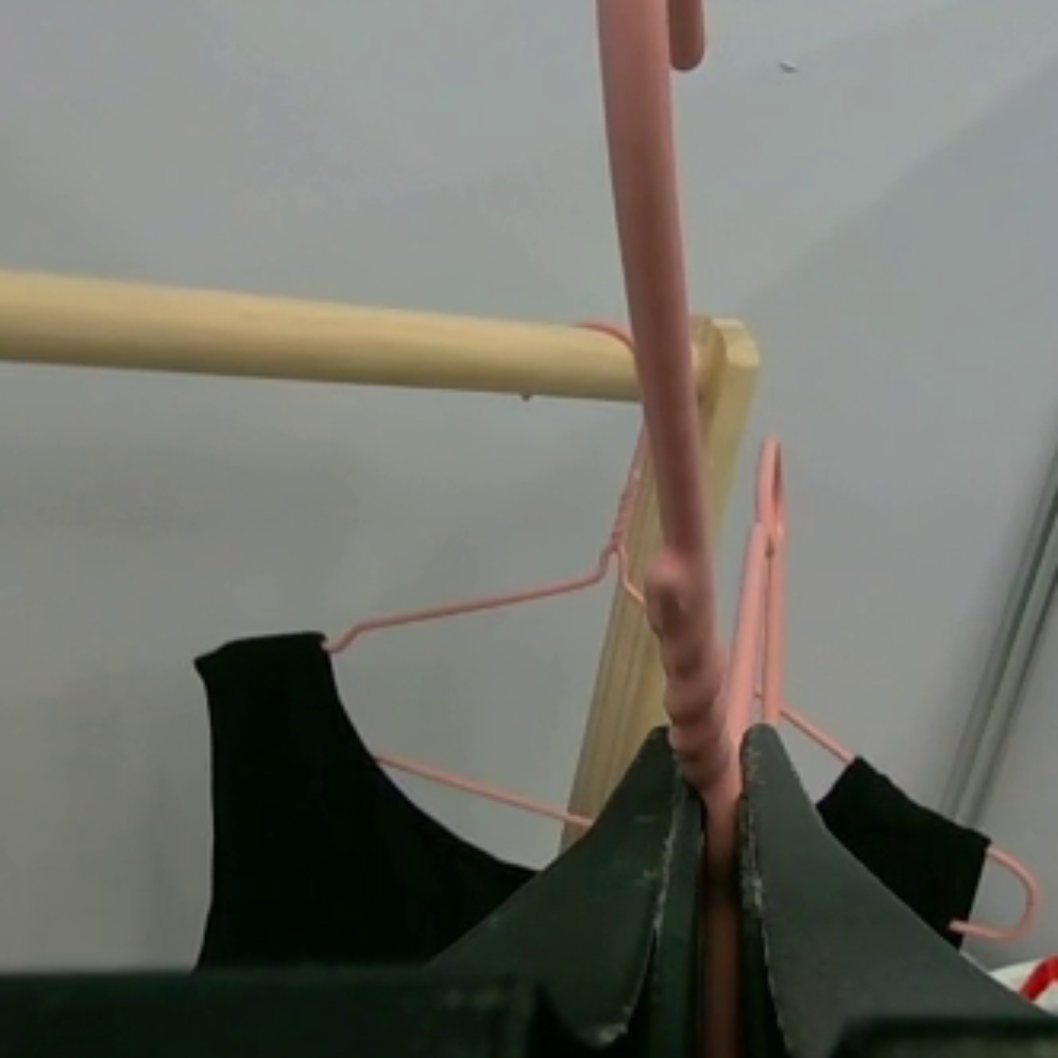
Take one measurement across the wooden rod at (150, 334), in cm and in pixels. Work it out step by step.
Actual size ≈ 2.5 cm
Opposite edges: (148, 367), (155, 288)
Apparent size = sqrt((155 - 148)^2 + (367 - 288)^2) = 79 px
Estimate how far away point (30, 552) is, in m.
0.650
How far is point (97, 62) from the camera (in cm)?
57.4
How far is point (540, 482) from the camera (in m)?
0.799
